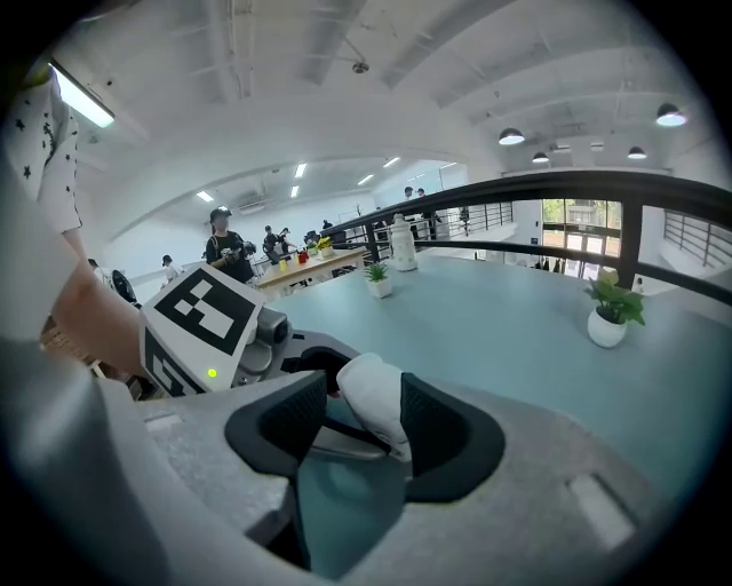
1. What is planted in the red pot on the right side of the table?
The pot is white; it holds a leafy green plant.
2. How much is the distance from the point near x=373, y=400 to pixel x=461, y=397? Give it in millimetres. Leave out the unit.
65
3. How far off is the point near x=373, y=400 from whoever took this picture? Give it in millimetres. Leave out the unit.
109
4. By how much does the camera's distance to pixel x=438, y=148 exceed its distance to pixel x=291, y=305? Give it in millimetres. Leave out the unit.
2562
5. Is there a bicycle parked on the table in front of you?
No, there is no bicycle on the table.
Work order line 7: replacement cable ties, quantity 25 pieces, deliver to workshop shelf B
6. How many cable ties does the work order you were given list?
25 pieces
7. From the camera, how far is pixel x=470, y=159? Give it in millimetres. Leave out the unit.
3557
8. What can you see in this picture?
A gripper holds a white object over a blue-green table with small potted plants and a white bottle, in a bright white hall with a dark railing and people in the background.
